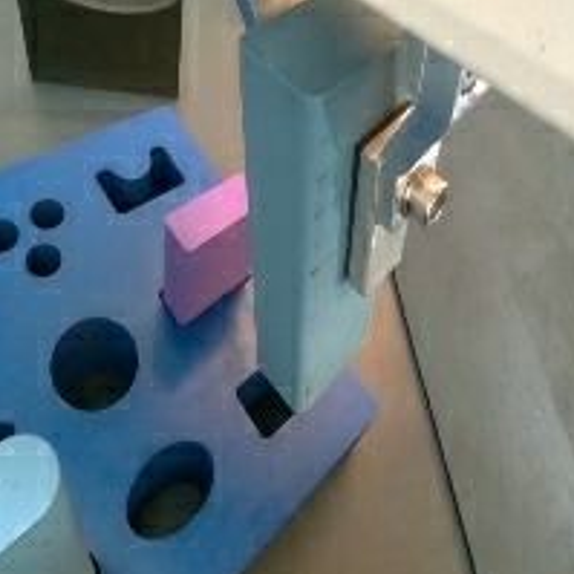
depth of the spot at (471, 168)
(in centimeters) 38.4 cm
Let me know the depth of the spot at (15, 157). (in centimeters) 35.2 cm
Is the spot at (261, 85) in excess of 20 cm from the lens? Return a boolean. false
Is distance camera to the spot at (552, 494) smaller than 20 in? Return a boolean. true
